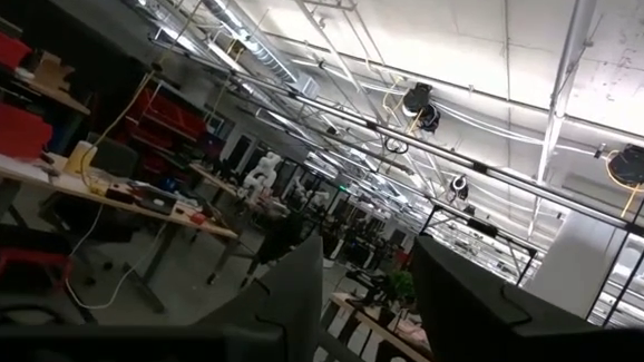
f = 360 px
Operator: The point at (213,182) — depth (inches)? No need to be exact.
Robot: 175 inches
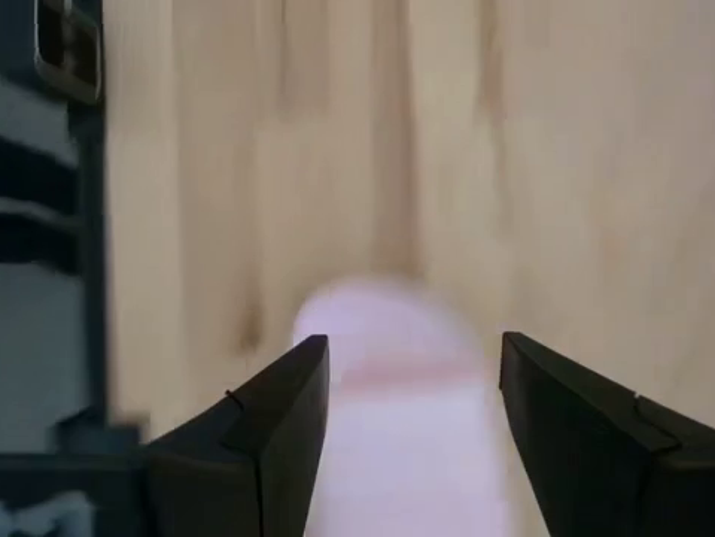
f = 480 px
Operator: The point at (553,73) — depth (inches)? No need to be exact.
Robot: 10 inches
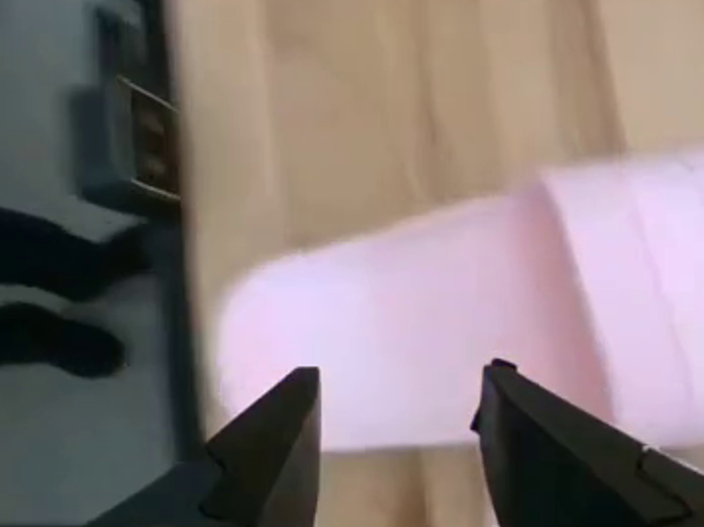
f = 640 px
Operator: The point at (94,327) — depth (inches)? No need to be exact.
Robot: 46 inches
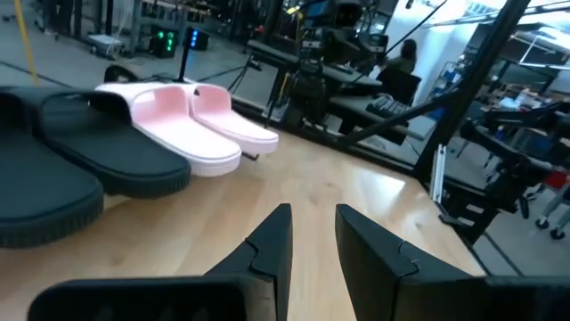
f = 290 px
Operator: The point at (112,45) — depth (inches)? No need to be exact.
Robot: 154 inches
